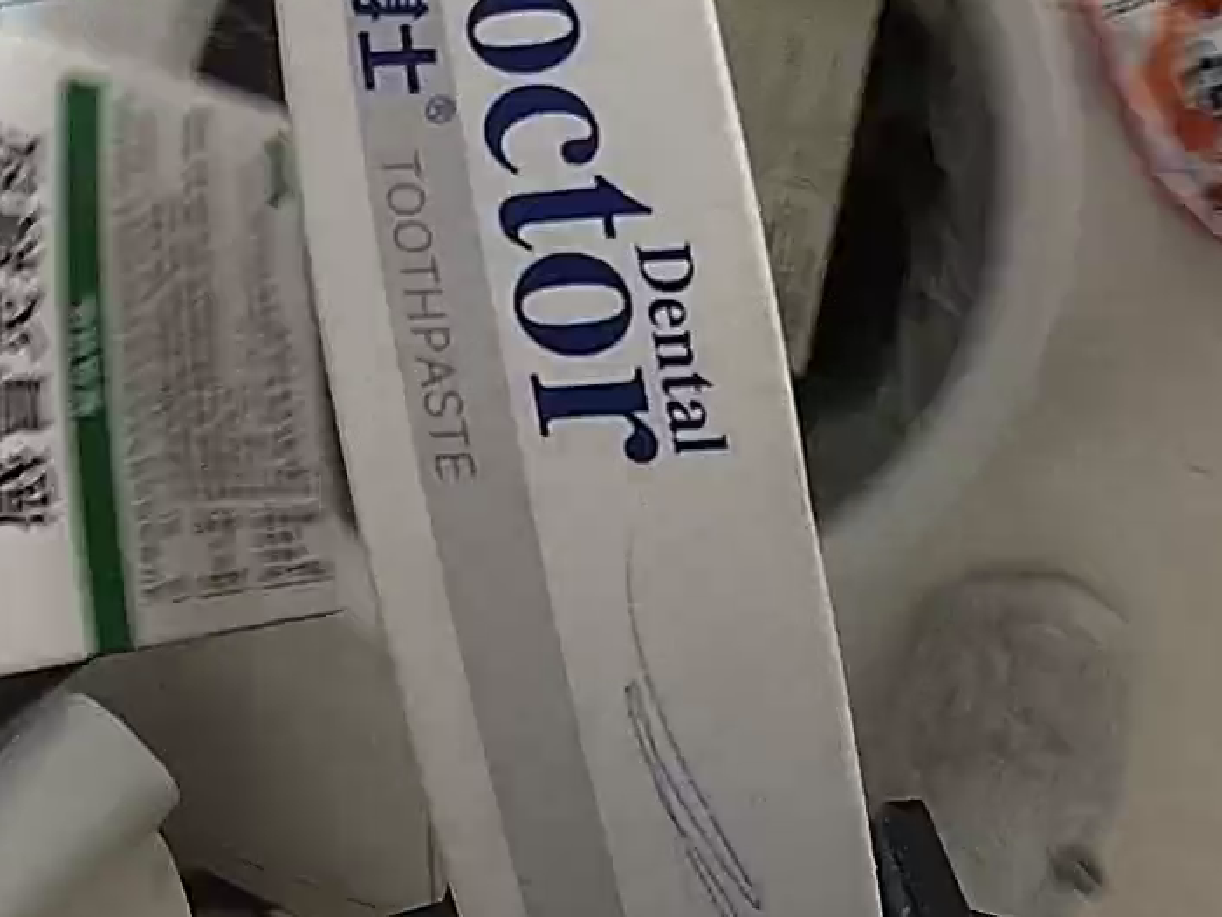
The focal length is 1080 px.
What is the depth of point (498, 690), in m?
0.08
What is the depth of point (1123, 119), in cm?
40.9
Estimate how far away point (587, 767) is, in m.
0.08
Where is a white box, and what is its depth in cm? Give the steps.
Pixel: (540, 276)
Edge pixels: (382, 619), (815, 540)
Size in the image = √((815 − 382)² + (619 − 540)²) = 440 px
True size ≈ 3.3 cm
Depth = focal length × true size ÷ size in the image = 1080 × 3.3 ÷ 440 = 8.1 cm
